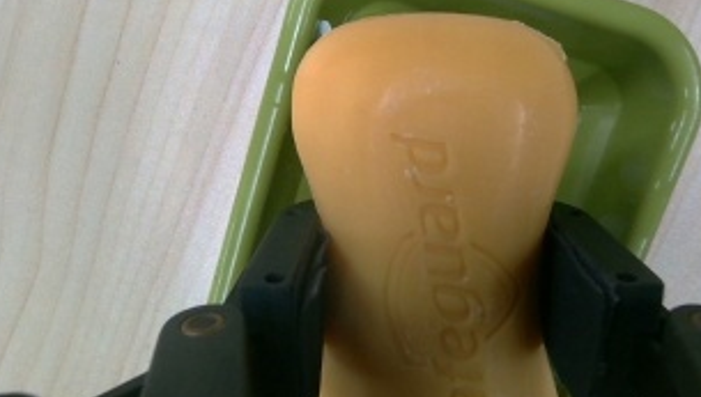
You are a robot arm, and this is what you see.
Judge whether the green soap dish near x=653, y=79 lies more than 7.7 cm away from the camera. (Y/N)
Y
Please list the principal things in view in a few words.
Orange soap bar, green tray, black gripper fingers, light wooden surface.
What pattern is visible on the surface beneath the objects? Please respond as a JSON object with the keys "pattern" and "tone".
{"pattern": "wood grain", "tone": "light"}
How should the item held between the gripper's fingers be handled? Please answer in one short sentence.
Grip the soap bar gently but securely, as it may be slippery and its surface can be dented.
